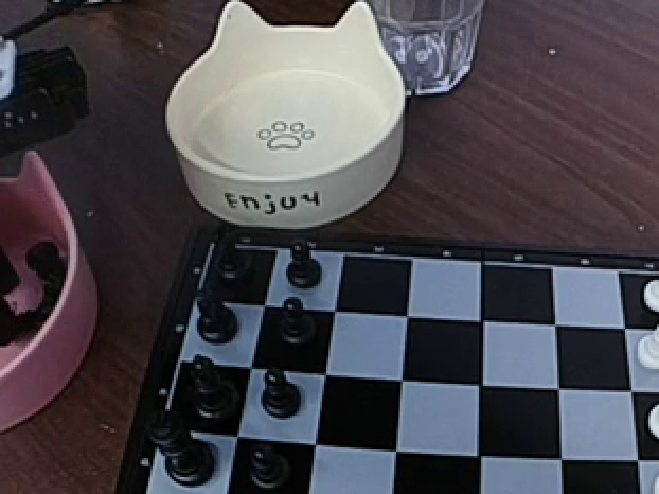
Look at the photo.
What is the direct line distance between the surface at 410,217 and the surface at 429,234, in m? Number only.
0.015
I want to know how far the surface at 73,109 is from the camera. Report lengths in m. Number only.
0.248
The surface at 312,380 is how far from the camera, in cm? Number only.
29.4
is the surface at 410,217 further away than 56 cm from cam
No.
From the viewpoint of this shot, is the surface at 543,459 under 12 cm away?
No.
